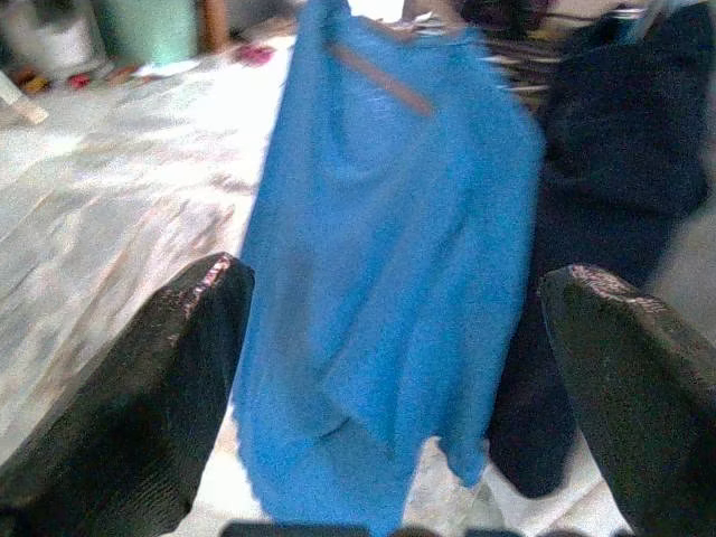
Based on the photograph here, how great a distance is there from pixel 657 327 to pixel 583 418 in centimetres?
2.5

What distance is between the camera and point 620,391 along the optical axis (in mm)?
75

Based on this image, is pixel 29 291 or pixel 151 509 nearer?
pixel 151 509

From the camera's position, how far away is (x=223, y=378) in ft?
0.269

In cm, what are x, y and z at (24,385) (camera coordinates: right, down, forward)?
(-66.9, 24.5, 90.8)

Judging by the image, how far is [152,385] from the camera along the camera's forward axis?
0.065 meters

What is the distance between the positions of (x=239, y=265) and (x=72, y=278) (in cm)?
122.4

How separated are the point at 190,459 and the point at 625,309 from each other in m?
0.075

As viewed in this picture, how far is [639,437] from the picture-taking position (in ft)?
0.231

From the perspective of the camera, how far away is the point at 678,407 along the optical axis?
0.063 meters

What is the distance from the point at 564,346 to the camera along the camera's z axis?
93 millimetres

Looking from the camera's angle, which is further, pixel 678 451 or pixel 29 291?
pixel 29 291

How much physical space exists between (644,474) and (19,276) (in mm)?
1343

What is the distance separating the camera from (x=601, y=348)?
0.262 feet

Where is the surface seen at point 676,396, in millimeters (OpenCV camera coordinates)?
(44, 19, 63)

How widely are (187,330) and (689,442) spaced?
2.87 inches

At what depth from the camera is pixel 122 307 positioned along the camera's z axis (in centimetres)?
106.5

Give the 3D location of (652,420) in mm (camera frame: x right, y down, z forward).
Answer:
(44, 23, 67)

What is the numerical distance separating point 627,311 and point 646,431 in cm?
1.8

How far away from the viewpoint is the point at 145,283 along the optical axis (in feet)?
3.696
